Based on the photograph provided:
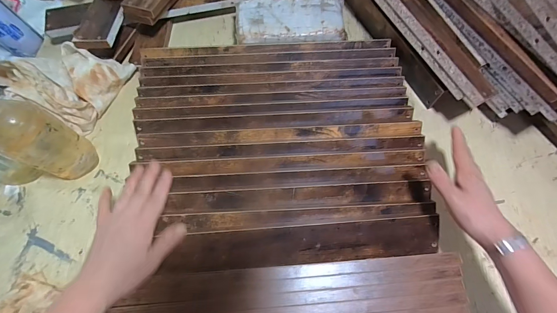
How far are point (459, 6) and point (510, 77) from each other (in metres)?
0.144

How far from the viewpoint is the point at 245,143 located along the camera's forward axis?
459mm

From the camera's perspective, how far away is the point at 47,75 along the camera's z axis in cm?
48.1

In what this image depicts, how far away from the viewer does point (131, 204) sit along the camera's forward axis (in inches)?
14.19

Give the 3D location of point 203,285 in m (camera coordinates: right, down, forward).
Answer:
(-0.094, 0.162, 0.352)

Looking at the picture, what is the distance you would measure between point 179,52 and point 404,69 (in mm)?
433

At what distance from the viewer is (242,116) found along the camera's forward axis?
0.471m

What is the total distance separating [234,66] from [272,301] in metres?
0.389

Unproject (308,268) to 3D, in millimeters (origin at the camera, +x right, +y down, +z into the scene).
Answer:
(39, 148, 369)

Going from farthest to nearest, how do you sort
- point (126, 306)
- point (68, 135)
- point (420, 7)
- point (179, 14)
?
1. point (179, 14)
2. point (420, 7)
3. point (68, 135)
4. point (126, 306)

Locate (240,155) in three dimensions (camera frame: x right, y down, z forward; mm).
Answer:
(-62, -2, 456)

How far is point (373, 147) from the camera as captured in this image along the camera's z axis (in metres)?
0.460

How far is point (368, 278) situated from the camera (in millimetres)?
365

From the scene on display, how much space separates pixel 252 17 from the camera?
0.537 meters

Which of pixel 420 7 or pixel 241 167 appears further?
pixel 420 7

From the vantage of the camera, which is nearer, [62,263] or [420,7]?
[62,263]

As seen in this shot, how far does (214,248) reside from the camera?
15.93 inches

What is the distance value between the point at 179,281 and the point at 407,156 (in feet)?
1.257

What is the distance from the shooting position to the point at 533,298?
0.291m

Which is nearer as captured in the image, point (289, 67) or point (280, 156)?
point (280, 156)

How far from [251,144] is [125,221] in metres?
0.208

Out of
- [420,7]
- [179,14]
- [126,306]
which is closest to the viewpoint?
[126,306]

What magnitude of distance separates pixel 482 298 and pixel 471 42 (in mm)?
418
